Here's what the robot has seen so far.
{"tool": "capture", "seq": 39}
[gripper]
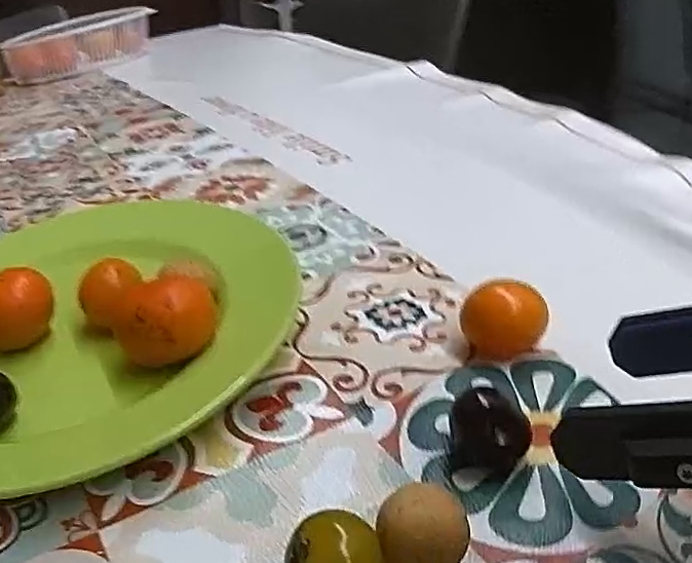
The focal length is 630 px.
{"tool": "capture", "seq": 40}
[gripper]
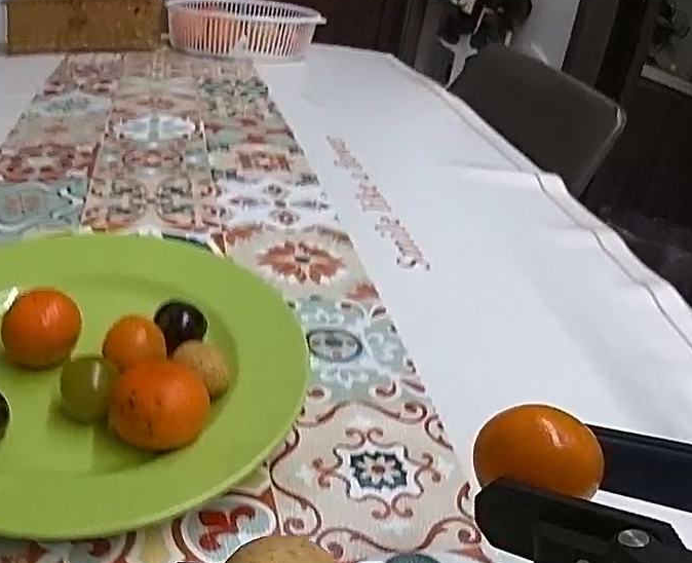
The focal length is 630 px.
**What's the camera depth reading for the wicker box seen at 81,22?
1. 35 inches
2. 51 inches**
1

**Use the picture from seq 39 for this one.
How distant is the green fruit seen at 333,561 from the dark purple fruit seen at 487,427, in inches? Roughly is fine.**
3 inches

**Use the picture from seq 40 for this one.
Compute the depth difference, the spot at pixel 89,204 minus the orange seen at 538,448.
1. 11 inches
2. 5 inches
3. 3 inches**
1

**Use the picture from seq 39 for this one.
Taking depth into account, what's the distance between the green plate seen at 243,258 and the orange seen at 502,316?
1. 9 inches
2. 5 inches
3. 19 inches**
2

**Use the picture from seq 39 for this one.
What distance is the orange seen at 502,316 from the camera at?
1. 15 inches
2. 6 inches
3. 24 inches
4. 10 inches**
4

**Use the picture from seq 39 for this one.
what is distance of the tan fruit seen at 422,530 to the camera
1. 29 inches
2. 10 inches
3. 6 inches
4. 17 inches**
3

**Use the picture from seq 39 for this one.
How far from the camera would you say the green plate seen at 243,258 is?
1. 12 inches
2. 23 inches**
1

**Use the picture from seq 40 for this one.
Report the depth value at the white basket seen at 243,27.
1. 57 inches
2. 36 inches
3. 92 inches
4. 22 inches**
2

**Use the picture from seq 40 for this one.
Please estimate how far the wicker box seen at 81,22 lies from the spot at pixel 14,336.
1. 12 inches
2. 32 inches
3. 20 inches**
2

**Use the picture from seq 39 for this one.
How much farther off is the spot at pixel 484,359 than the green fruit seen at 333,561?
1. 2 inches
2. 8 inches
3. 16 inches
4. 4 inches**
4

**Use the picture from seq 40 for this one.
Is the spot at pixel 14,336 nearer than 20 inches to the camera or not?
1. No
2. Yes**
2

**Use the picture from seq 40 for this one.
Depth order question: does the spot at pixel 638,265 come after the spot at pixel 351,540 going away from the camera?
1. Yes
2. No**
1

